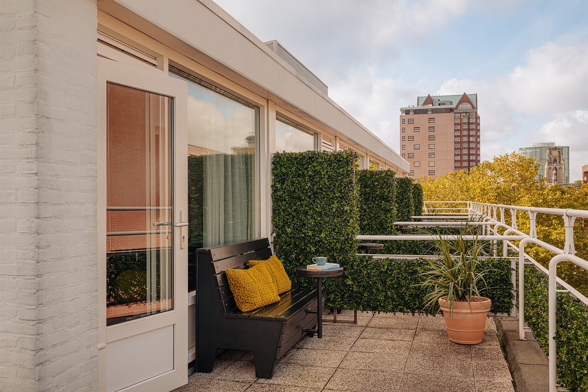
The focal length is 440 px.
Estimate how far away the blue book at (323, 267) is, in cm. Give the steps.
Edges: (306, 268), (339, 265)
Real span ~ 34.7 cm
Apparent span = sqrt((339 - 306)**2 + (268 - 265)**2) = 33 px
Distance = focal length * real span / apparent span = 440 * 34.7 / 33 = 462.7 cm
